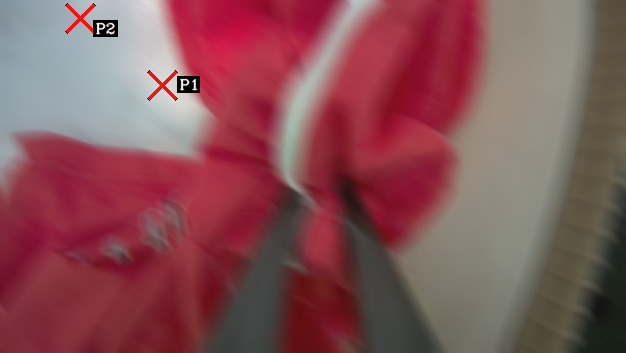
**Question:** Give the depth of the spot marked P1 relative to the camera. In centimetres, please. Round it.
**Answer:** Around 12 cm

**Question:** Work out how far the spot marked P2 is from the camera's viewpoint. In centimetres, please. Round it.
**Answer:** Around 10 cm

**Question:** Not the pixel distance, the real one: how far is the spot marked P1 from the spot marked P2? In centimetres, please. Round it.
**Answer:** Around 5 cm

